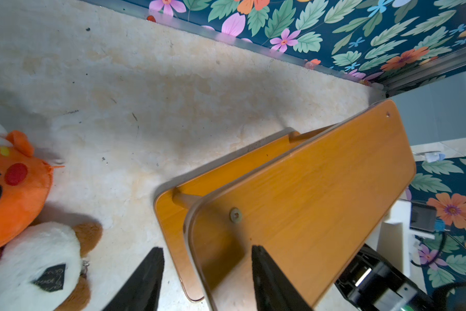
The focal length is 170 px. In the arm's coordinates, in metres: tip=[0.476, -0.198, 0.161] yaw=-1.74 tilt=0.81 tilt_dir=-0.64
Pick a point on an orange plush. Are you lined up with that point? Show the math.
Orange plush: pixel (10, 177)
Going straight down, the gripper lands at: (211, 254)
Error right in the picture ≈ -0.129 m
Error up in the picture ≈ 0.043 m
Picture right, in the arm's axes = (cos(yaw), sin(yaw)) = (cos(-1.74), sin(-1.74)) = (-0.168, -0.986)
Picture up, in the arm's axes = (-sin(yaw), cos(yaw)) = (0.986, -0.168)
Move = error right · picture right + error up · picture up = -0.129 · (-0.168, -0.986) + 0.043 · (0.986, -0.168) = (0.064, 0.120) m
Goal = tip + move = (0.476, -0.198) + (0.064, 0.120) = (0.540, -0.078) m
Length of the move = √(0.064² + 0.120²) = 0.136 m
Lined up (within 0.02 m)? 0.136 ≥ 0.02, so no
